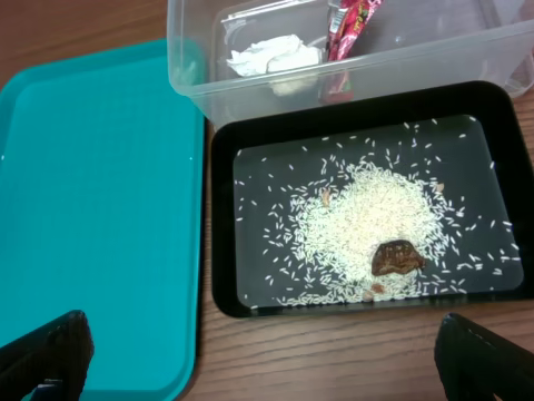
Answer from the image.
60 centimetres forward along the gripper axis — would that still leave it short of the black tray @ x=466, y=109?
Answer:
No
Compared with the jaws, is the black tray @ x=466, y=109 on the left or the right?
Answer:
Right, that's it.
